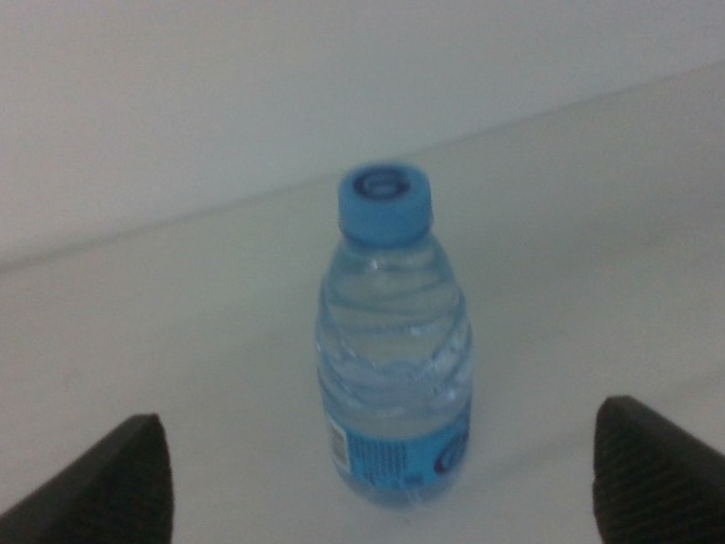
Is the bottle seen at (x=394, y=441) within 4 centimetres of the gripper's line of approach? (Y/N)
N
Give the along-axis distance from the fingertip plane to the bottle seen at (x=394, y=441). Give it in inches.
Something like 5.7 inches.
